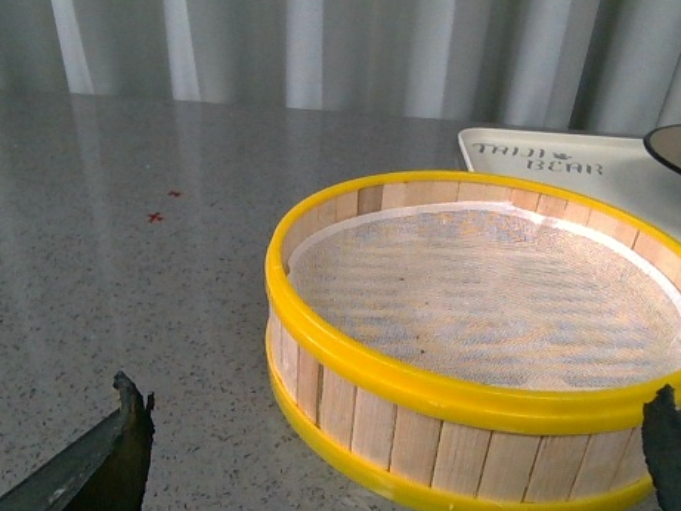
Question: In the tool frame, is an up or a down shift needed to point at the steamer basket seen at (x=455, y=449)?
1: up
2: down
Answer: 2

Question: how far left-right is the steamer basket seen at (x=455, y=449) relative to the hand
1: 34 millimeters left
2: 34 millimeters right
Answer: 2

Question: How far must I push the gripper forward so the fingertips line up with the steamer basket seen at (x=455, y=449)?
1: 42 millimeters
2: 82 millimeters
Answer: 2

